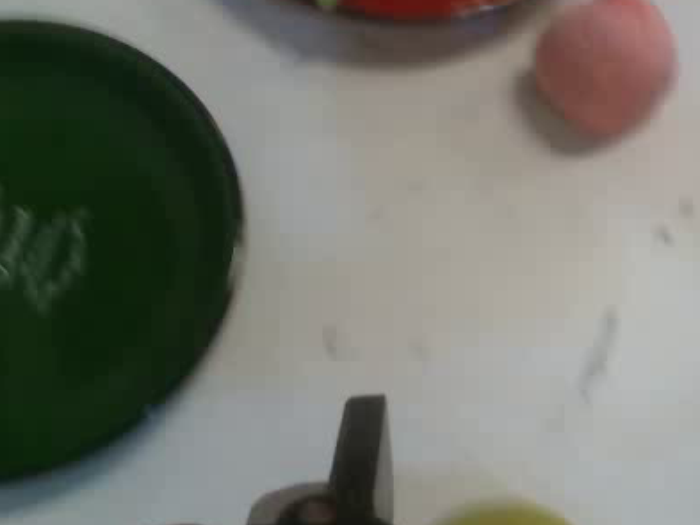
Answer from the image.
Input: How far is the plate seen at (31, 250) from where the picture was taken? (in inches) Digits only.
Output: 20.9
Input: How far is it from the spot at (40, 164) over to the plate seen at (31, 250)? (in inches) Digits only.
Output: 1.7
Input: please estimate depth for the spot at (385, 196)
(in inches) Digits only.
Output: 21.7
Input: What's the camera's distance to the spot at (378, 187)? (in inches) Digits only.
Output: 21.7
